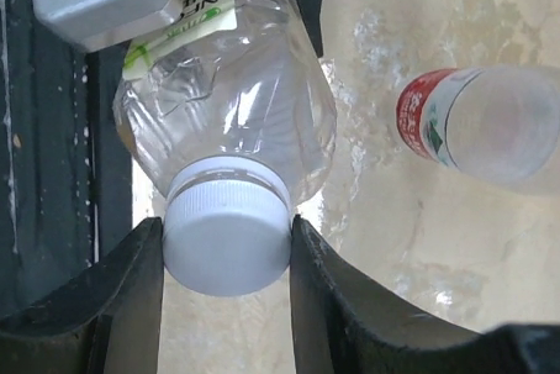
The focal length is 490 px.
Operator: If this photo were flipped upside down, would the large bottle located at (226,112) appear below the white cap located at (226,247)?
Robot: Yes
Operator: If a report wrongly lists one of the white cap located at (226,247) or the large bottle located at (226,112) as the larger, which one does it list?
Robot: The white cap
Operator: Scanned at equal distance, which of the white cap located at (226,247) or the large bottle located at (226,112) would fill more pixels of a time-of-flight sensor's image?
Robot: The large bottle
